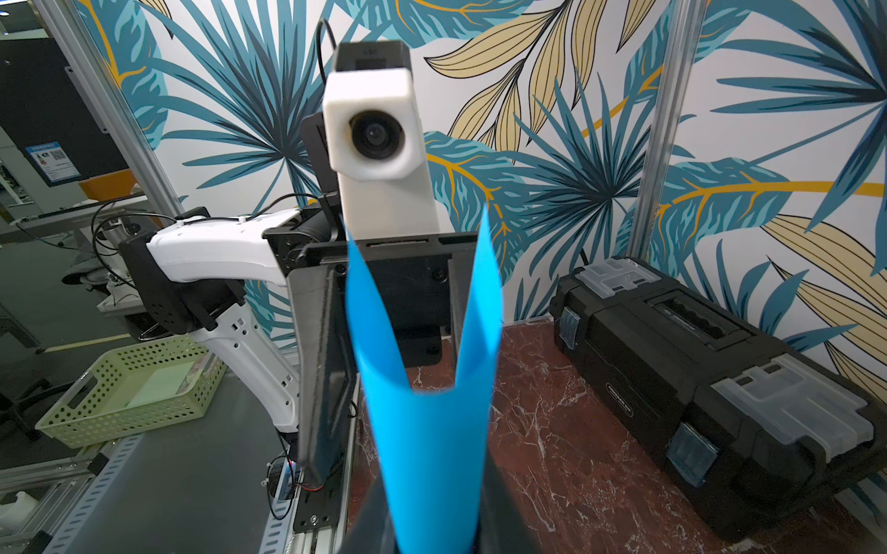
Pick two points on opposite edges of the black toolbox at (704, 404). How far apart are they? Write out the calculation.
True span ≈ 24.2 cm
Edges: (665, 472), (750, 325)
Span in pixels = √((750 − 665)² + (472 − 325)²) = 170 px
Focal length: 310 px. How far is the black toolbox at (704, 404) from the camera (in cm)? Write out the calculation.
Distance from the camera = focal length × true span ÷ span in pixels = 310 × 24.2 ÷ 170 = 44.1 cm
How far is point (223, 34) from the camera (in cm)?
50.5
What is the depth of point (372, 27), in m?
0.519
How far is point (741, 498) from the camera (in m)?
0.361
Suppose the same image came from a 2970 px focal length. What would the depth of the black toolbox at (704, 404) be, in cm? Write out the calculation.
Distance from the camera = focal length × true span ÷ span in pixels = 2970 × 24.2 ÷ 170 = 422.8 cm
